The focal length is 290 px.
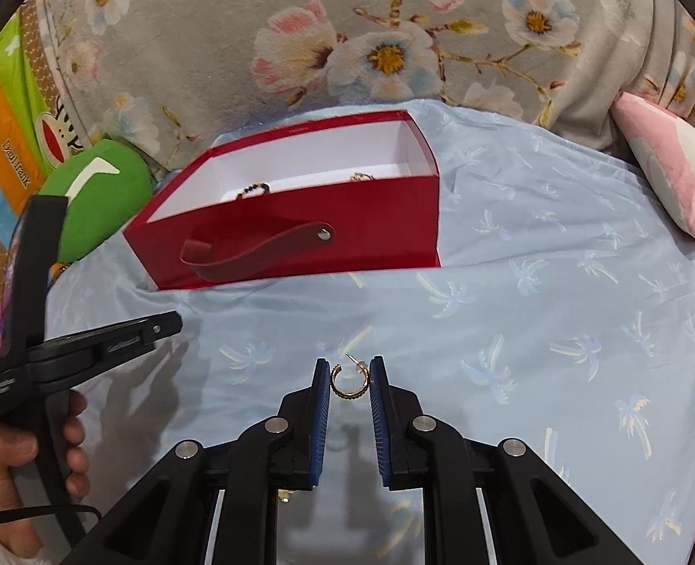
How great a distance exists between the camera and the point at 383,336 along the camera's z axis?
21.6 centimetres

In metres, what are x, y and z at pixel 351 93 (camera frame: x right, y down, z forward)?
(0.007, -0.376, 0.500)

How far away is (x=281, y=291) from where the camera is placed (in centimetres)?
26.2

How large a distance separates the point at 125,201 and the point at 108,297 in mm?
328

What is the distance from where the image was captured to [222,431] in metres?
0.176

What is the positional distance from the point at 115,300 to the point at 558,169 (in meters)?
0.711

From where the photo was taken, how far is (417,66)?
43.4 cm

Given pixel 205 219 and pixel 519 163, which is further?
pixel 519 163

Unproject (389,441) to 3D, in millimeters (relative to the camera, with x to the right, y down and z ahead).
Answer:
(12, 44, 73)

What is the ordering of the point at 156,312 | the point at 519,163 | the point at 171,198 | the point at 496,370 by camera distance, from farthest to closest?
the point at 519,163 > the point at 171,198 > the point at 156,312 > the point at 496,370

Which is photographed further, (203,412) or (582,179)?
(582,179)

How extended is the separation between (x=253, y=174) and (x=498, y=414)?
0.474 meters

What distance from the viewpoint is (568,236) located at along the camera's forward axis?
10.40 inches

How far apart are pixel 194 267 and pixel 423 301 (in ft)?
0.643

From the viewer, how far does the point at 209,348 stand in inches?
9.21

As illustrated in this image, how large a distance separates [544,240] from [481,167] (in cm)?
16.7

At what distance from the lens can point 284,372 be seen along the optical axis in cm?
20.7

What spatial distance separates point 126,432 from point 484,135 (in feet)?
1.971

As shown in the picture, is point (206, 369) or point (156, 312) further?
point (156, 312)

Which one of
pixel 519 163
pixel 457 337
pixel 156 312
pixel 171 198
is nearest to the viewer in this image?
pixel 457 337

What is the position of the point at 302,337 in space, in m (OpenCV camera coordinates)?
(-0.036, 0.043, 0.228)

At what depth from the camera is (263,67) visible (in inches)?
17.54

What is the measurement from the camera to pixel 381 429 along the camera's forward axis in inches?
3.09
